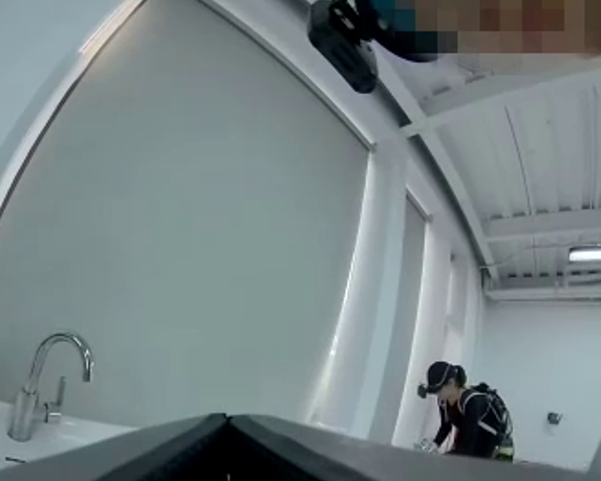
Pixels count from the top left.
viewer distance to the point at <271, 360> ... 1.1 m
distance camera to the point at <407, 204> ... 2.5 m
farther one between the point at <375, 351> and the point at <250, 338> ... the point at <375, 351>
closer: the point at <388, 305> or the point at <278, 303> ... the point at <278, 303>
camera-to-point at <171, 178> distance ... 0.9 m
